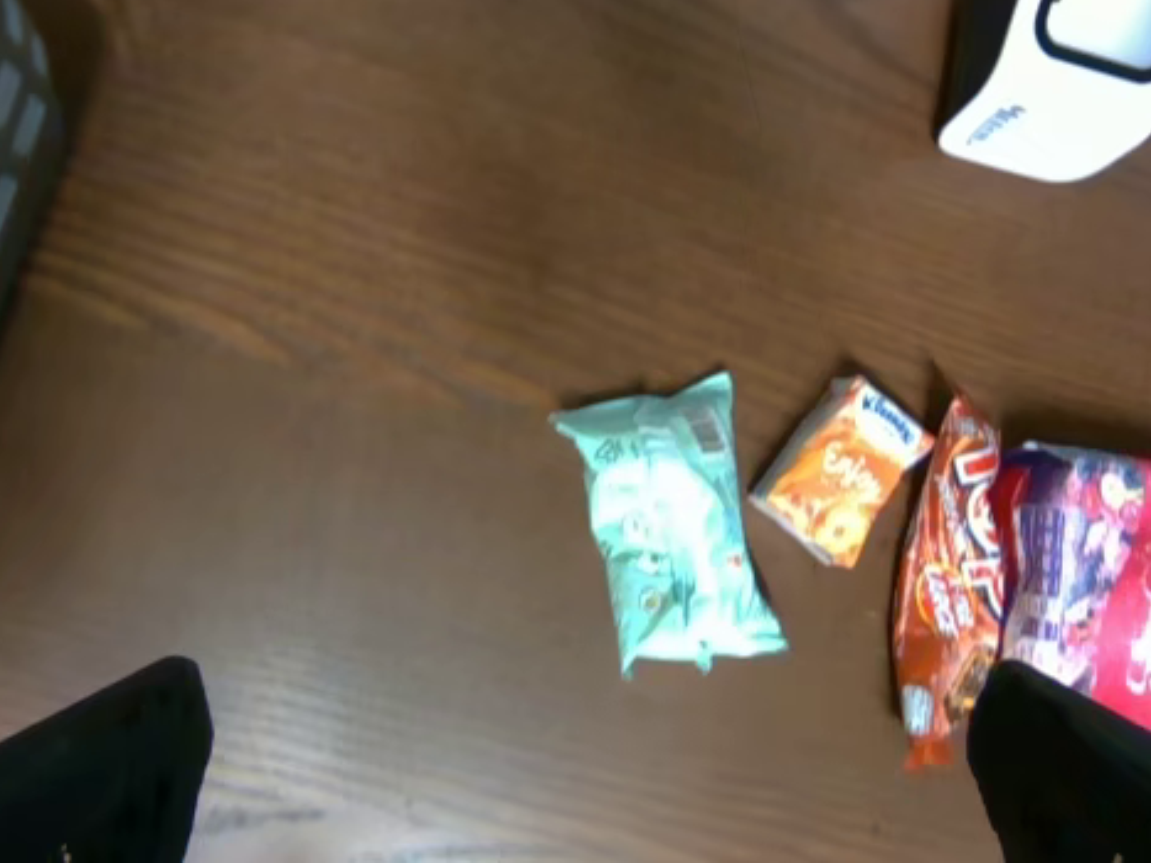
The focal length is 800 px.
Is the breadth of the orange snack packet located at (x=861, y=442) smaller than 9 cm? Yep.
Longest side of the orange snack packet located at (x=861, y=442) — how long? 7.4 cm.
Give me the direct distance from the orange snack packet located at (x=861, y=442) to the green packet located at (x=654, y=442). 9.3 cm.
